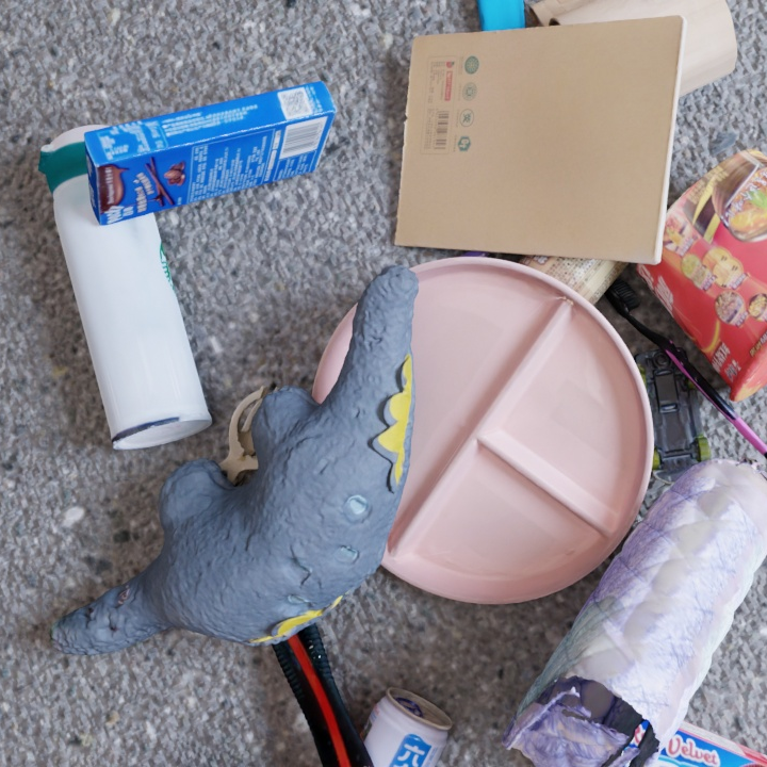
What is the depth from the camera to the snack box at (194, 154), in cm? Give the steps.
Edges: (87, 173), (336, 111)
Physical span across the view ≈ 17.0 cm
Apparent span = √((336 − 87)² + (173 − 111)²) = 257 px
Focal length ≈ 980 px
Distance = focal length × physical span / apparent span = 980 × 17.0 / 257 = 64.8 cm
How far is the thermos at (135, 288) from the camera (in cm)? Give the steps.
Edges: (82, 126), (164, 444)
Physical span across the view ≈ 22.9 cm
Apparent span = √((164 − 82)² + (444 − 126)²) = 328 px
Distance = focal length × physical span / apparent span = 980 × 22.9 / 328 = 68.4 cm
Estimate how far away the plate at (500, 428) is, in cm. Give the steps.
Edges: (517, 262), (517, 603)
Physical span across the view ≈ 22.2 cm
Apparent span = 603 − 262 = 341 px
Distance = focal length × physical span / apparent span = 980 × 22.2 / 341 = 63.8 cm
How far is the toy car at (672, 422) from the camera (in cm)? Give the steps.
Edges: (656, 348), (677, 477)
Physical span across the view ≈ 8.8 cm
Apparent span = √((677 − 656)² + (477 − 348)²) = 131 px
Distance = focal length × physical span / apparent span = 980 × 8.8 / 131 = 65.8 cm
